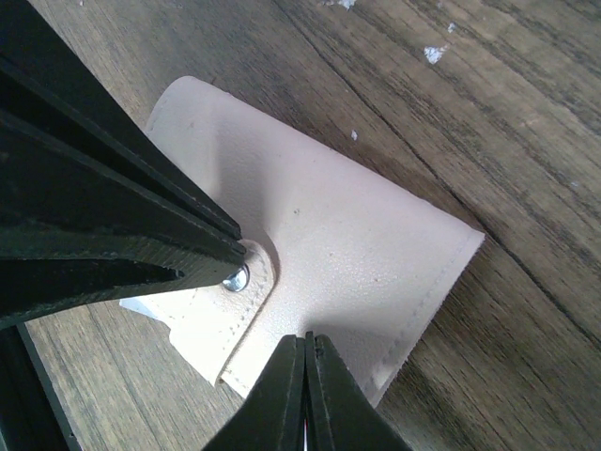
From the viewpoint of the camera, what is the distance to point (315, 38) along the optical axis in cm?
11.6

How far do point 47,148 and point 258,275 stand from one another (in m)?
0.060

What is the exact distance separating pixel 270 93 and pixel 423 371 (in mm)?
97

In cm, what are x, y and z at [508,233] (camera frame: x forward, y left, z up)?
(9.2, -5.3, -0.2)

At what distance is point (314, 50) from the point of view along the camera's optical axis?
0.381 ft

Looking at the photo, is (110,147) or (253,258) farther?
(253,258)

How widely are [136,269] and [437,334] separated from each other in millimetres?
79

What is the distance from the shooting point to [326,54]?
4.50 inches

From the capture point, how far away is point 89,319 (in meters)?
0.155

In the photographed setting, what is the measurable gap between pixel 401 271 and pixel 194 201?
5.0 cm

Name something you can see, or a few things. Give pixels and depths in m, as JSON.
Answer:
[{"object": "metal snap", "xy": [237, 278], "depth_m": 0.103}]

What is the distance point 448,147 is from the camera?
0.099 meters

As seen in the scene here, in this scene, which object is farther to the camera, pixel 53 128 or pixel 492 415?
pixel 492 415

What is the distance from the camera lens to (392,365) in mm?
88

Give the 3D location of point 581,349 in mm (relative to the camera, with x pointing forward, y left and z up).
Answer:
(85, -66, -29)

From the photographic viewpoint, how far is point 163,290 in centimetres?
9.3

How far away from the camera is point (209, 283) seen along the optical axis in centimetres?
10.0
